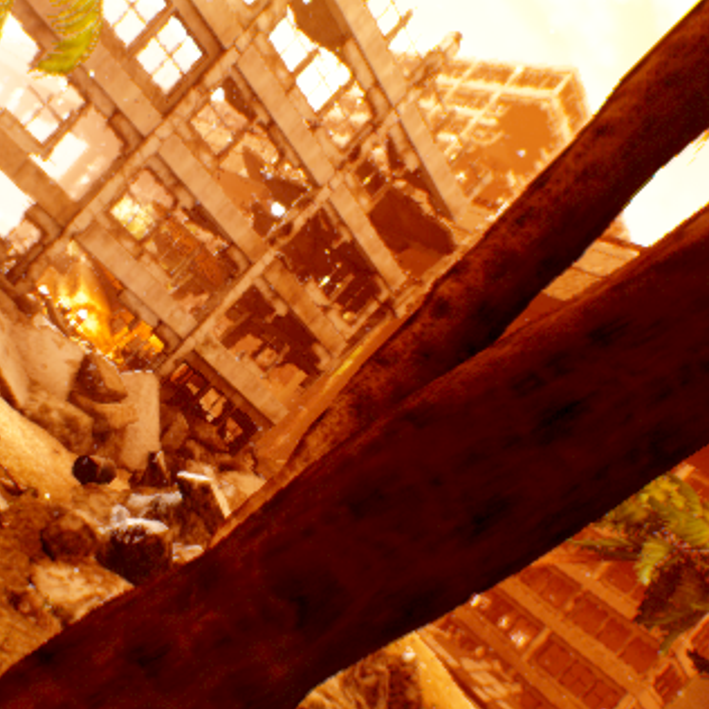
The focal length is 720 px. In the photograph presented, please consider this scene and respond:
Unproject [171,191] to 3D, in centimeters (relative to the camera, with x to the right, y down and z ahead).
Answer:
(-490, -428, 1841)

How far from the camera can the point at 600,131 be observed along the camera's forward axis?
3.05m

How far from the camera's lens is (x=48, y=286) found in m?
29.6

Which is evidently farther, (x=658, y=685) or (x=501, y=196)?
(x=501, y=196)

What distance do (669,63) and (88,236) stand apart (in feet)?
53.7

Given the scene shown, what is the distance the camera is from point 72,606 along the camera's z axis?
8.04m

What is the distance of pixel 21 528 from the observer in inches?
363

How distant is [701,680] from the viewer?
87.7 ft

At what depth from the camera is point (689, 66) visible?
2983mm

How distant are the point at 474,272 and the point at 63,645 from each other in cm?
252

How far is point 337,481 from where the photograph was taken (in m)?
0.83

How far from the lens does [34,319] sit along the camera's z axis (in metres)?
17.3

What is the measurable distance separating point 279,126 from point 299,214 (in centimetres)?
263

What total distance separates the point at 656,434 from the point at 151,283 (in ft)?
62.8

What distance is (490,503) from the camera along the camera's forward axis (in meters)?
0.80

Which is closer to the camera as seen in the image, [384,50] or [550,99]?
[384,50]

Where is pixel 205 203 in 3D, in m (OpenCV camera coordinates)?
(-4.14, -4.09, 19.06)

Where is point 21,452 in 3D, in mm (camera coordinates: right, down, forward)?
(-5512, 1616, 10983)

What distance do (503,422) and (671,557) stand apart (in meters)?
22.4

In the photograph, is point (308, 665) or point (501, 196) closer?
point (308, 665)

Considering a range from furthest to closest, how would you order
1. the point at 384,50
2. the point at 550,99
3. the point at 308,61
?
the point at 550,99, the point at 384,50, the point at 308,61

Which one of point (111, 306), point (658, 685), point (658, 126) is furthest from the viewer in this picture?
point (658, 685)

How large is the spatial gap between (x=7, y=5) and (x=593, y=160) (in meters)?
11.4
